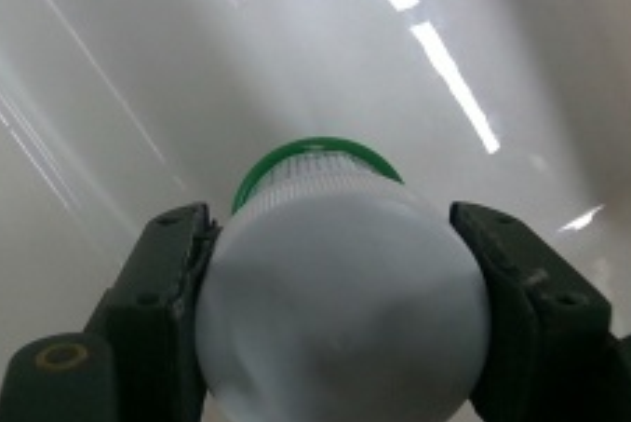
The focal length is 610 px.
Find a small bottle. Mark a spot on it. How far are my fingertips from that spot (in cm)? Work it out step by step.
Where the fingertips would meet: at (328, 255), depth ~ 11.2 cm
Small bottle: at (342, 311), depth ~ 8.1 cm
Forward = object depth - fingertip depth = 8.1 - 11.2 = -3.1 cm
Right of the fingertips ~ -0.1 cm
Down from the fingertips ~ 0.6 cm
Straight-line distance = sqrt(forward**2 + right**2 + down**2) = sqrt((-3.1)**2 + (-0.1)**2 + 0.6**2) = 3.2 cm
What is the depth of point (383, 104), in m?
0.165
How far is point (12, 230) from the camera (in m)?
0.180
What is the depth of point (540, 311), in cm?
7.3
